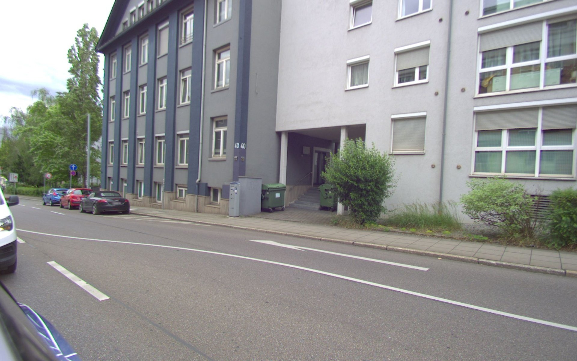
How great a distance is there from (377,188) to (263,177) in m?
7.48

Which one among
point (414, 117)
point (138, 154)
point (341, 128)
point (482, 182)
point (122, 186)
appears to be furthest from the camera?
point (122, 186)

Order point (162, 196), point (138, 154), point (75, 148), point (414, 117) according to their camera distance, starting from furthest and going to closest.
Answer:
point (75, 148) → point (138, 154) → point (162, 196) → point (414, 117)

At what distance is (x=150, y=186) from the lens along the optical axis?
21350 millimetres

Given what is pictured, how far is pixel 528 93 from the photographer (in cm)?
968

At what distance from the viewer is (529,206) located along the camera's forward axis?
7.76 m

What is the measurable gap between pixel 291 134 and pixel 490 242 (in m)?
12.1

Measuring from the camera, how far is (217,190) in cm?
1670

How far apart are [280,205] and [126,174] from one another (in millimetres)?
15465

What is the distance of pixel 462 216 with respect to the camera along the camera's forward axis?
35.5 ft

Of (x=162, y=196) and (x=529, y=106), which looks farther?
(x=162, y=196)

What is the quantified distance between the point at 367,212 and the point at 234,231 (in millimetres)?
4921

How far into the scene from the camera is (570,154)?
9182 millimetres

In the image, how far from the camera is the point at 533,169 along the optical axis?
9.74m

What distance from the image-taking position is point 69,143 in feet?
116

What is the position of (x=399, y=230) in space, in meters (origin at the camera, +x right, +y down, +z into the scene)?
(3.82, 1.64, 9.92)

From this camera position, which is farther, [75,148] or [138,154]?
[75,148]

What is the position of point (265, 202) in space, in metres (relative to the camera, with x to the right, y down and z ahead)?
(-0.93, 1.13, 15.36)

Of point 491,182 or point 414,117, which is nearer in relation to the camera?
point 491,182

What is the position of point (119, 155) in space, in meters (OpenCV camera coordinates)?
(-13.86, -1.96, 25.30)

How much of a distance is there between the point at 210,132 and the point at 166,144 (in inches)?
176

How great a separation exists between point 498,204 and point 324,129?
9.01 m

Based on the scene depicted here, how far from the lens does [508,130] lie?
33.4 feet
